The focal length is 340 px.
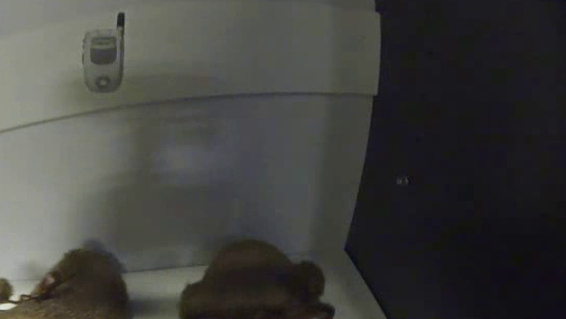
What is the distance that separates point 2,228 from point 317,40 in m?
0.275

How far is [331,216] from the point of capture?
0.275 metres

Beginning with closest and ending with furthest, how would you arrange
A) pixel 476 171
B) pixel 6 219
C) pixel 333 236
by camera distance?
1. pixel 476 171
2. pixel 6 219
3. pixel 333 236

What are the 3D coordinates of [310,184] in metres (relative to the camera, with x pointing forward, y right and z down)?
(0.254, 0.021, 0.021)

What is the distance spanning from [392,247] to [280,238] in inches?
3.69

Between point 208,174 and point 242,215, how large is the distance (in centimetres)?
4.8

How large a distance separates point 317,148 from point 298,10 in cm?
10.9

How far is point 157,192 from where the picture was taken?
0.221m

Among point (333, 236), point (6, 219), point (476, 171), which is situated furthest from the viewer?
point (333, 236)

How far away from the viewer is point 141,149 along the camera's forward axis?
205 millimetres

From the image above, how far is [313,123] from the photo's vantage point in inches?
9.12

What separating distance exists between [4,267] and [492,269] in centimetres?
35.4

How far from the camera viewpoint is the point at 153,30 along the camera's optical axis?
0.577 ft

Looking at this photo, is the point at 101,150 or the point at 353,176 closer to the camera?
the point at 101,150

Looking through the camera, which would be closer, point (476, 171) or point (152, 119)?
point (476, 171)

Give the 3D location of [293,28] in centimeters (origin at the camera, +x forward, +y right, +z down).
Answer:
(19.8, 1.1, -9.4)

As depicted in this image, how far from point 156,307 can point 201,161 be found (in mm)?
124

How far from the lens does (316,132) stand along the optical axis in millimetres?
235

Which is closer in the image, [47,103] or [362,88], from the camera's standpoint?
[47,103]

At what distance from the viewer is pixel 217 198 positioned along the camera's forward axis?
9.36 inches

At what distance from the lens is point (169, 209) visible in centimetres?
23.1

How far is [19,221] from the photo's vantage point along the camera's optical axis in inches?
7.67

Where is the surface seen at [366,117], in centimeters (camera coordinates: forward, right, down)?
(24.1, 6.1, -3.7)
